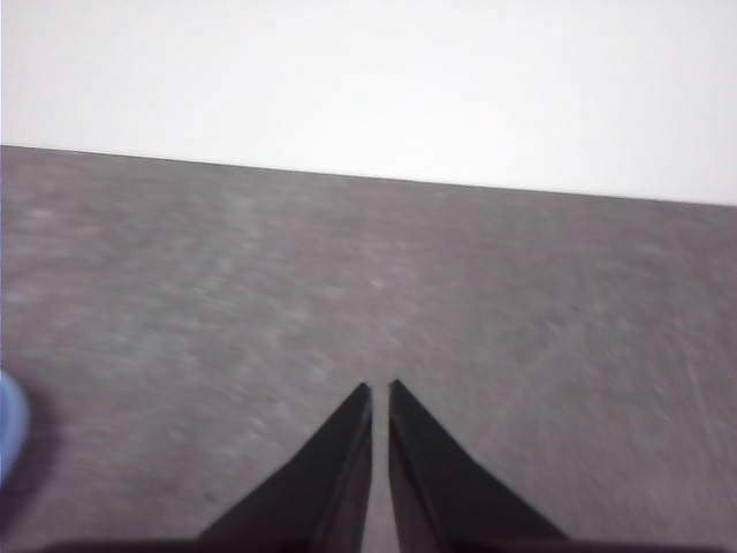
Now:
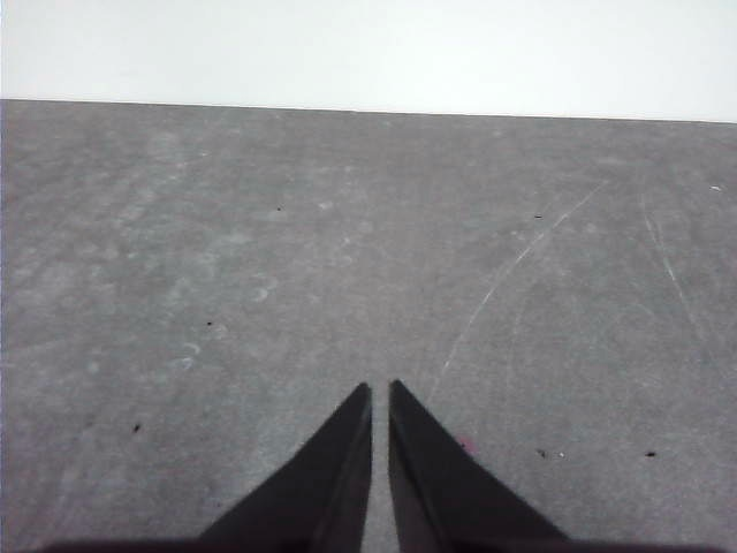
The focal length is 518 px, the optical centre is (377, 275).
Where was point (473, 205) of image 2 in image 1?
[514, 292]
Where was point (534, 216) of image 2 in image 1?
[571, 307]
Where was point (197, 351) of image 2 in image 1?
[261, 427]
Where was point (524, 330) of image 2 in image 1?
[549, 430]
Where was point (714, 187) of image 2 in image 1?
out of view
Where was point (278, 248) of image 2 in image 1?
[334, 327]
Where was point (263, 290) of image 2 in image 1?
[320, 371]
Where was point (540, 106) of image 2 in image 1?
[588, 185]
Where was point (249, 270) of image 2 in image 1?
[309, 348]
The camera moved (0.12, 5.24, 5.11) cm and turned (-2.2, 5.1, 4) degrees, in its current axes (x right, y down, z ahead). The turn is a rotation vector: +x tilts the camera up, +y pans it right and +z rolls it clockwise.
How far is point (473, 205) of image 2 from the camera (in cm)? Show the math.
In image 1: (514, 292)
Lens distortion: small
Corrected for the turn = (514, 292) rotated by (2.2, -5.1, -4) degrees = (466, 264)
Parallax in y = 264 - 205 = 59 px
Pixels from centre = 264 - 275 = -11 px
Depth = (focal length · move down - pixels from centre · move ahead) / parallax = (518 · 5.24 - (-11) · 5.11) / 59 = (2714.32 - (-56.21)) / 59 = 2770.53 / 59 = 47.0 cm
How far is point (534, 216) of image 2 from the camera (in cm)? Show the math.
In image 1: (571, 307)
Lens distortion: small
Corrected for the turn = (571, 307) rotated by (2.2, -5.1, -4) degrees = (521, 275)
Parallax in y = 275 - 216 = 59 px
Pixels from centre = 275 - 275 = 0 px
Depth = (focal length · move down - pixels from centre · move ahead) / parallax = (518 · 5.24 - 0 · 5.11) / 59 = (2714.32 - 0) / 59 = 2714.32 / 59 = 46.0 cm
